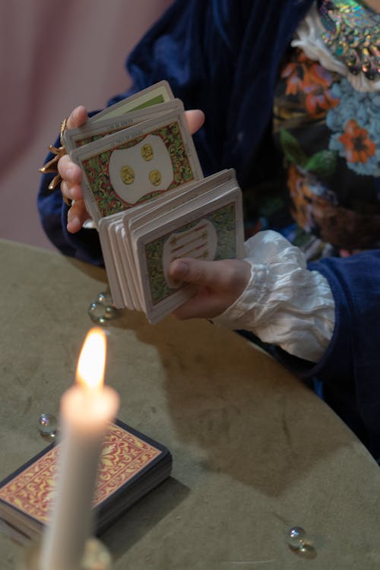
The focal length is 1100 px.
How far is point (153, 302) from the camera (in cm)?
57.1
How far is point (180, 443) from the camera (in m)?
0.536
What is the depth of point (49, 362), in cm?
57.4
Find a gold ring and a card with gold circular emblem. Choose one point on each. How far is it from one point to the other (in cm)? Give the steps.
Gold ring: pixel (54, 160), depth ≈ 61.3 cm
Card with gold circular emblem: pixel (137, 163), depth ≈ 60.1 cm
Difference in the image plane ≈ 4.7 cm
Depth difference = 61.3 − 60.1 = 1.2 cm
Distance = √(difference in the image plane² + depth difference²) = √(4.7² + 1.2²) = 4.9 cm
